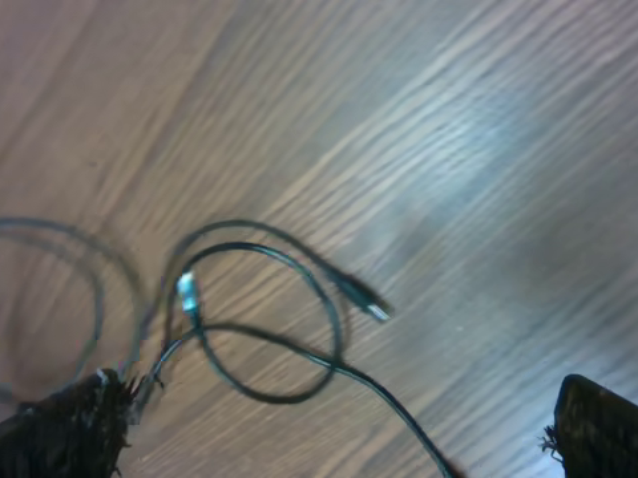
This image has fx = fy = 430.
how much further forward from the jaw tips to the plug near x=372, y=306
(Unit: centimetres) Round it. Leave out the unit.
17
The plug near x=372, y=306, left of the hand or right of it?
right
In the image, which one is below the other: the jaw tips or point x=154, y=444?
point x=154, y=444
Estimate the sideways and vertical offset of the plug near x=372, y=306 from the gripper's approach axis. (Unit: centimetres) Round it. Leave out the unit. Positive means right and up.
(1, -9)
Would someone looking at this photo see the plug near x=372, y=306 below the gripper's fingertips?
no
